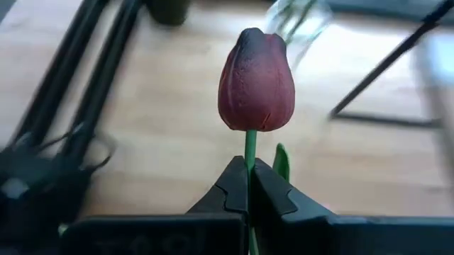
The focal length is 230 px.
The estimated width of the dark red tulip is 3 cm.
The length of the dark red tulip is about 4 cm.
